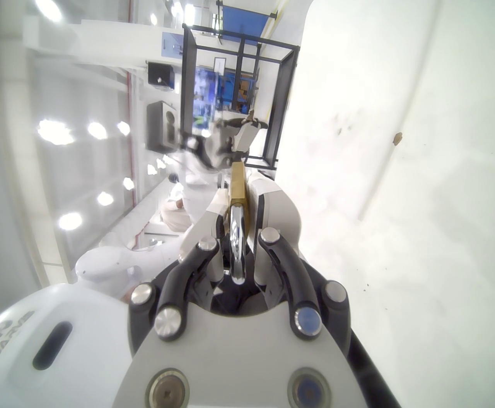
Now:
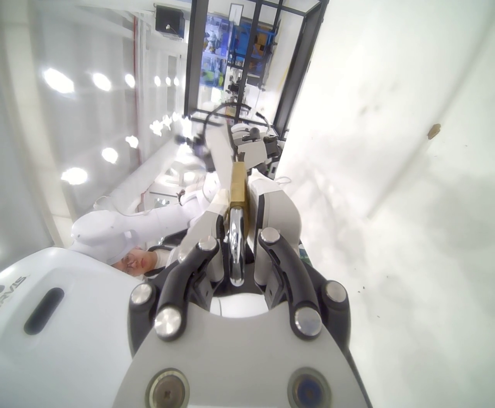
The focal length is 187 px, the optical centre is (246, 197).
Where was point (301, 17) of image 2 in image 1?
[277, 64]
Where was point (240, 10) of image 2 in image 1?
[223, 62]
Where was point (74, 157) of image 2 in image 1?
[68, 203]
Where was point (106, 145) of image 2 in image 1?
[101, 189]
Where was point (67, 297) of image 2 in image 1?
[76, 330]
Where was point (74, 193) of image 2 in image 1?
[67, 239]
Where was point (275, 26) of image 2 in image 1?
[255, 73]
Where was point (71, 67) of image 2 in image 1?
[68, 118]
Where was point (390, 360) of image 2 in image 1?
[403, 348]
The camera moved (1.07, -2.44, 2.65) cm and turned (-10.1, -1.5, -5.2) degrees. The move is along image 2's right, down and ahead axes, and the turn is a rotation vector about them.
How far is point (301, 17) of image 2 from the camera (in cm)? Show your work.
In image 1: (277, 64)
Lens distortion: too large to triangulate
Depth by eye: about 101.9 cm
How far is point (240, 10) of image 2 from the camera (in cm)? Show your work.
In image 1: (223, 62)
Lens distortion: too large to triangulate
Depth by eye: about 325.4 cm
